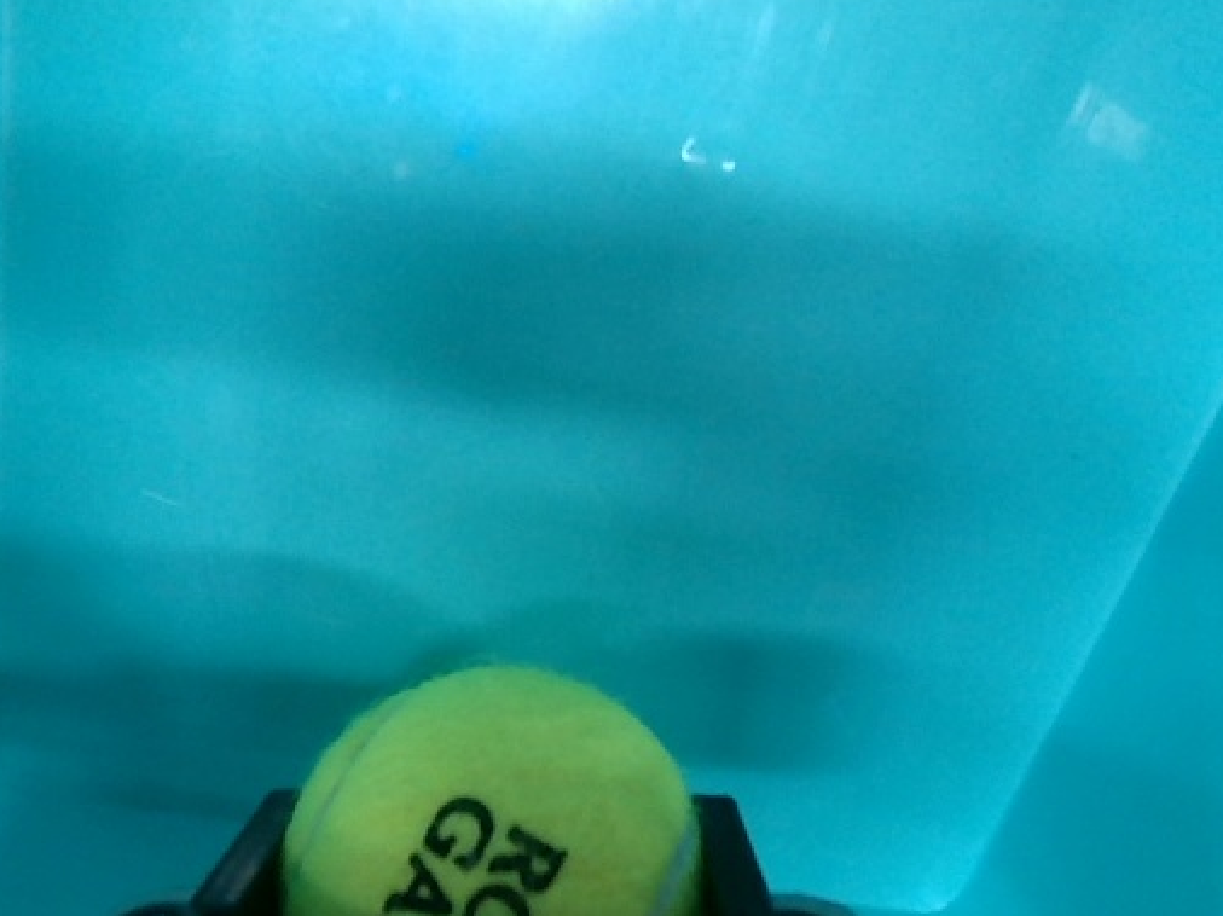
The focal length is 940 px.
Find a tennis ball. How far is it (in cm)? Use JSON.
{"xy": [496, 864], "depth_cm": 12.0}
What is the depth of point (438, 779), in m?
0.13
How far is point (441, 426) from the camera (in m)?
0.17
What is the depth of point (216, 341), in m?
0.16
